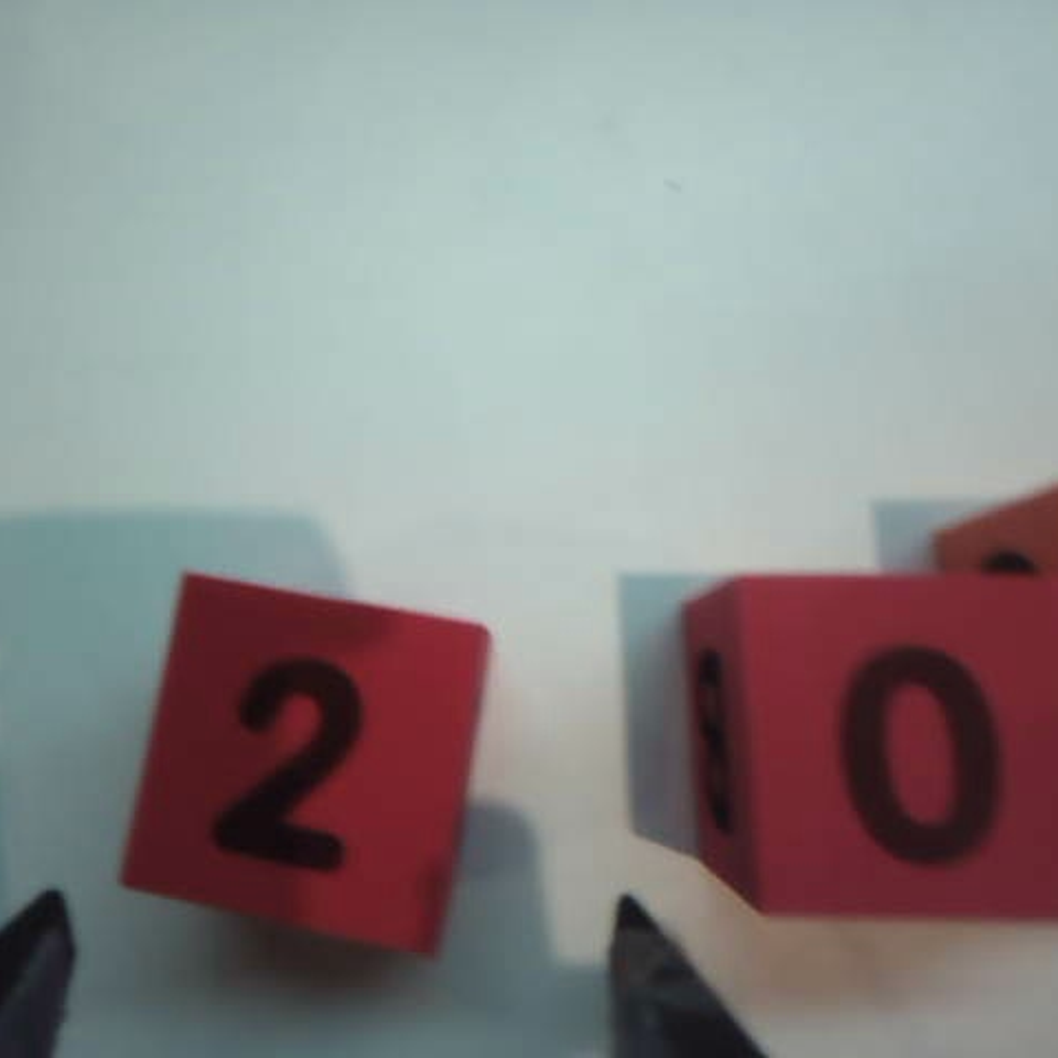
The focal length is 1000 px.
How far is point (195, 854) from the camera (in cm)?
15.8
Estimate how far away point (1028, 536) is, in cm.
16.8
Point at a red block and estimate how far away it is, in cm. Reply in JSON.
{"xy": [300, 799], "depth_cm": 15.8}
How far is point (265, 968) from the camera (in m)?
0.20
